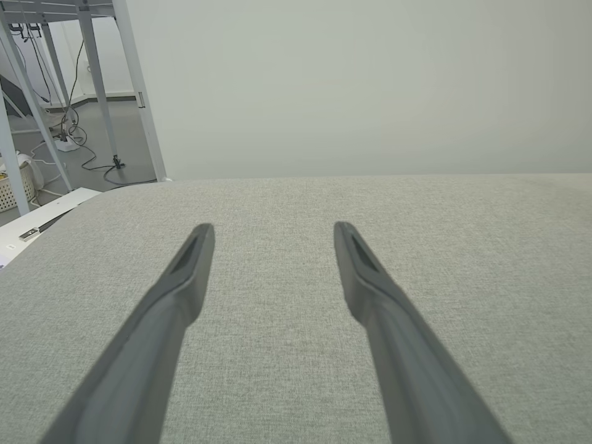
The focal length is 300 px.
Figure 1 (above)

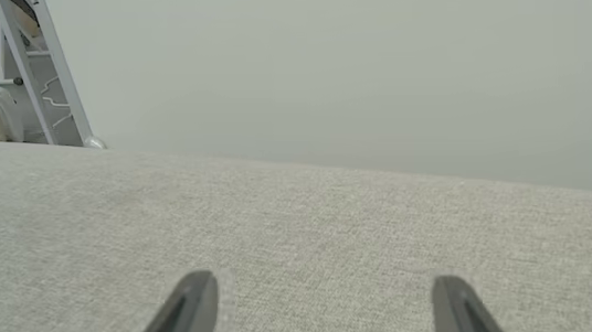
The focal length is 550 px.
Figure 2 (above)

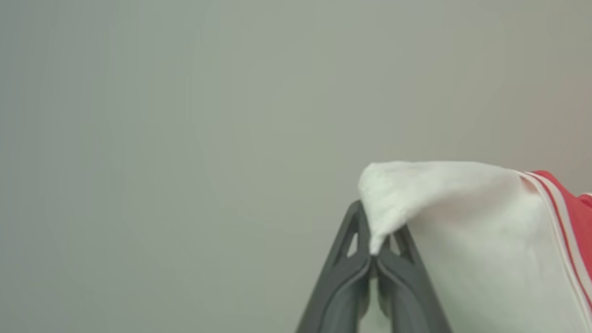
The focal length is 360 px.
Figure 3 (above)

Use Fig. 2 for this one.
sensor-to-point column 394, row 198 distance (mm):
252
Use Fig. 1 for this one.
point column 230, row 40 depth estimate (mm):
530
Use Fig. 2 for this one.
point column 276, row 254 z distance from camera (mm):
213
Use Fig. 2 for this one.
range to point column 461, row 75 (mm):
453
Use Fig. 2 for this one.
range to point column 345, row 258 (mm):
204
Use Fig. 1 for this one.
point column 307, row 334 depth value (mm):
219
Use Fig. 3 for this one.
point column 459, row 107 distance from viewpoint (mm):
280
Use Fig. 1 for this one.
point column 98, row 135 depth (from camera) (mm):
1665
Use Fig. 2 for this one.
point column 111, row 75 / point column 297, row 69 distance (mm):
251
